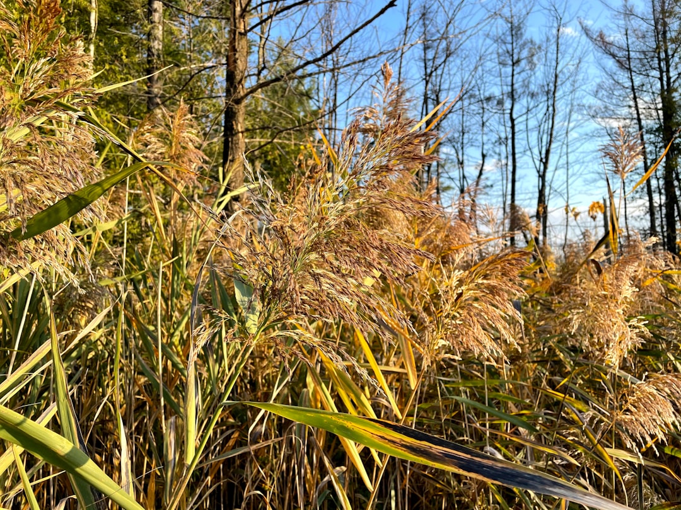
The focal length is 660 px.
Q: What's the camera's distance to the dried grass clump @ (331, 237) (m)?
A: around 0.755 m
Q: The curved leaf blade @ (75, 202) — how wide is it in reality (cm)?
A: around 2.1 cm
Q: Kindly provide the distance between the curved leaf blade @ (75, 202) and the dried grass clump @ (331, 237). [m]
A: around 0.279 m
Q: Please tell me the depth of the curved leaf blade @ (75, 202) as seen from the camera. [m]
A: around 0.698 m
